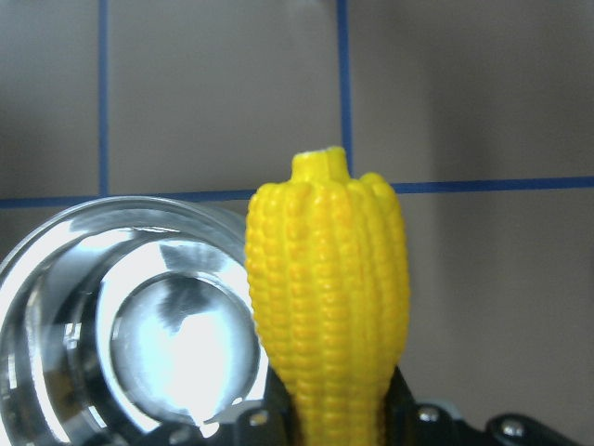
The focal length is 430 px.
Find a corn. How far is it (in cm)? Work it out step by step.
Location: (327, 267)
Edge pixels: (252, 305), (408, 291)
Apparent size = √((408 − 252)² + (305 − 291)²) = 157 px
Real size ≈ 4.7 cm
Depth = focal length × real size / apparent size = 430 × 4.7 / 157 = 12.9 cm
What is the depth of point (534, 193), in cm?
39.1
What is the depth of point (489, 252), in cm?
39.2
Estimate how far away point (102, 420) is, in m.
0.361
